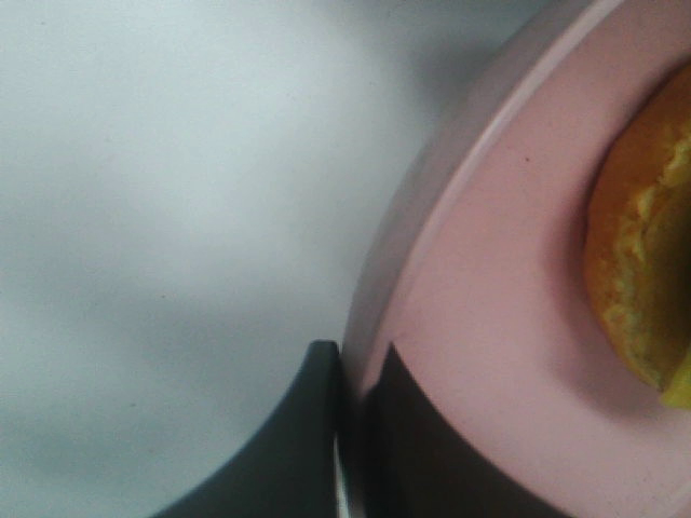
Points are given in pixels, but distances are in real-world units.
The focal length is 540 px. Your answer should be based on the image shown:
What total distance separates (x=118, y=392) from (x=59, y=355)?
25 millimetres

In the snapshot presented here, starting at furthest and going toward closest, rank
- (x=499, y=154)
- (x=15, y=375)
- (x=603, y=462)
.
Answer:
1. (x=15, y=375)
2. (x=603, y=462)
3. (x=499, y=154)

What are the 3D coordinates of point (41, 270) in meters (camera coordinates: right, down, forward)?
(-0.100, 0.010, 0.179)

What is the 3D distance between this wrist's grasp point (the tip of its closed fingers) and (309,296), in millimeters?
101

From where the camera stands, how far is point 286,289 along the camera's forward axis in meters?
0.22

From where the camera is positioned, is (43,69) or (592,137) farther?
(43,69)

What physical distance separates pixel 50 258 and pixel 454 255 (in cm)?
13.5

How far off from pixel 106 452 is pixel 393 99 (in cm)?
17.3

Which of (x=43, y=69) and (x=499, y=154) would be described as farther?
(x=43, y=69)

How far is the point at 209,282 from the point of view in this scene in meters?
0.20

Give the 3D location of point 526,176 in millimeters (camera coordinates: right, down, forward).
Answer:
(40, -14, 121)

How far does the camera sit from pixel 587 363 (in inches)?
5.79

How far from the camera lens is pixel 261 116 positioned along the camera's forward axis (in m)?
0.19

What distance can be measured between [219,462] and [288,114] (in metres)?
0.14

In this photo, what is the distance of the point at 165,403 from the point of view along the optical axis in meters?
0.21

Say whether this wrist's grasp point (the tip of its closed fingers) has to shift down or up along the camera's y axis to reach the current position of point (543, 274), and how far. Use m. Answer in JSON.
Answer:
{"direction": "up", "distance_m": 0.023}

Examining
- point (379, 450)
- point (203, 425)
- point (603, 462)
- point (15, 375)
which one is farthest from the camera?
point (203, 425)

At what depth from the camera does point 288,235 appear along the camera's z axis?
8.23 inches

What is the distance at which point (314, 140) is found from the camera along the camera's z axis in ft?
0.66

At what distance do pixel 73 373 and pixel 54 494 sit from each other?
0.164 feet

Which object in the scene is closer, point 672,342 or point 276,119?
point 672,342

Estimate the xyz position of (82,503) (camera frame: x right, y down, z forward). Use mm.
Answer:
(-100, 101, 208)

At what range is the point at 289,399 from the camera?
90 mm

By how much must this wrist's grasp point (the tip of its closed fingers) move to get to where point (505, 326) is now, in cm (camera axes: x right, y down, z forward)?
(3.9, -1.0, 1.3)

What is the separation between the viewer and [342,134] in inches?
8.10

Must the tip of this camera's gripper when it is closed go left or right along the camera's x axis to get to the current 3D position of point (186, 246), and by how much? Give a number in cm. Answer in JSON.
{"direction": "left", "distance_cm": 5.8}

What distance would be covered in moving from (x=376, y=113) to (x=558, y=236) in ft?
0.32
